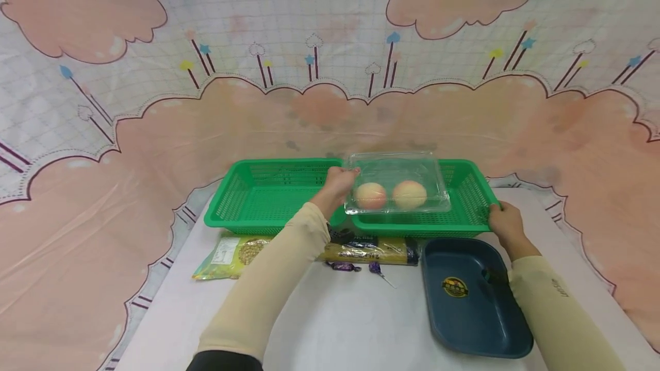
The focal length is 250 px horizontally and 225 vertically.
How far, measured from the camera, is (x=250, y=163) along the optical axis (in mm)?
749

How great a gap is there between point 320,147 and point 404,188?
0.950 feet

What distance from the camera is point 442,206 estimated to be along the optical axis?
53.0cm

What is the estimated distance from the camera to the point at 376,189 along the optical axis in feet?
1.849

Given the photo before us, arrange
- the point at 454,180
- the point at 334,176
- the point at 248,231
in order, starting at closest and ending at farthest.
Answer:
the point at 334,176
the point at 248,231
the point at 454,180

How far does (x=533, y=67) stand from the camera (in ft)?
1.590

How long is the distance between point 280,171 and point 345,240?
16.28 inches

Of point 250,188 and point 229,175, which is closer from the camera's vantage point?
point 229,175

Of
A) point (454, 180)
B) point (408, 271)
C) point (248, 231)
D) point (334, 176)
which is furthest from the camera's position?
point (454, 180)

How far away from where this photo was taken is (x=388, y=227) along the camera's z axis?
25.13 inches

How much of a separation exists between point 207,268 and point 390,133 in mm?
587

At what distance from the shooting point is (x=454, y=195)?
2.448 ft

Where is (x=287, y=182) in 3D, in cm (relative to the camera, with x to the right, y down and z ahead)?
(-16.2, -1.1, 80.4)

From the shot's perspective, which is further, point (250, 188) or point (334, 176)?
point (250, 188)

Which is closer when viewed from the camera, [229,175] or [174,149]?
[174,149]

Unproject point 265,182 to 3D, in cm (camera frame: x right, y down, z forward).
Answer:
(-23.0, -1.1, 80.2)

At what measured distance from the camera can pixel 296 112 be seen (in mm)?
618

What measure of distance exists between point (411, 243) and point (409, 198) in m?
0.150

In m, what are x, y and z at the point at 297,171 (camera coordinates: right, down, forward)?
(-0.124, -0.051, 0.777)

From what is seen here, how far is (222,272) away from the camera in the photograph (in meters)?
0.576

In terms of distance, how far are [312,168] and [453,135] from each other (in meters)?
0.411

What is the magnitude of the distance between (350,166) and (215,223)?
35.9 cm

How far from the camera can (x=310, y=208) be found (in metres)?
0.429
